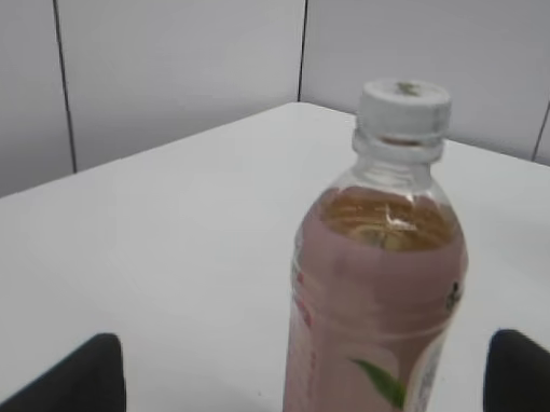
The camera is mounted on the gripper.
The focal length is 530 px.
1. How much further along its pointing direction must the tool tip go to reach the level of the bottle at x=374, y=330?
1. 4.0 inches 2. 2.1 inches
2. 2.1 inches
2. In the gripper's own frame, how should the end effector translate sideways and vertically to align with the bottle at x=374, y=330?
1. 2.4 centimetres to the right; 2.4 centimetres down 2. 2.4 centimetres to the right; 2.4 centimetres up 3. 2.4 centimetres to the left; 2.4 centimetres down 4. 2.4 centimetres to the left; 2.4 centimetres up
1. 2.4 centimetres to the right; 2.4 centimetres down
